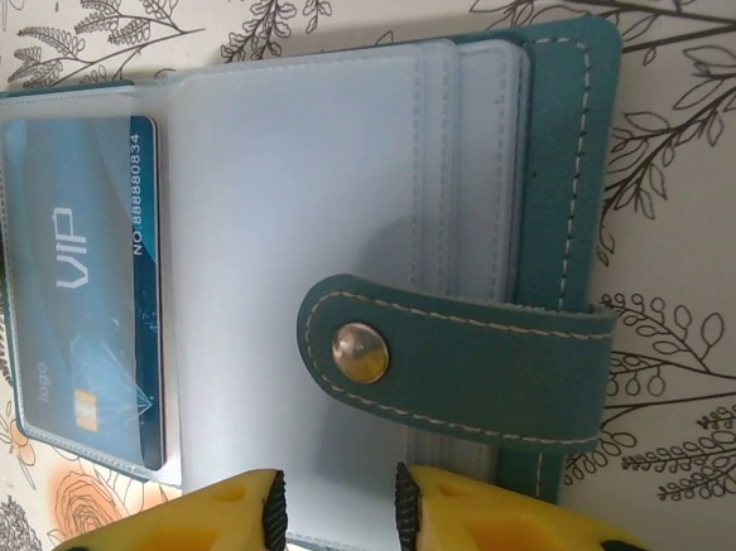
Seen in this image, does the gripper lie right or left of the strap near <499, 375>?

left

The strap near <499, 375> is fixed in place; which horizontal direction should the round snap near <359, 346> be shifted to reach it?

right

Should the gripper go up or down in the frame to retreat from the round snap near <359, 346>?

down

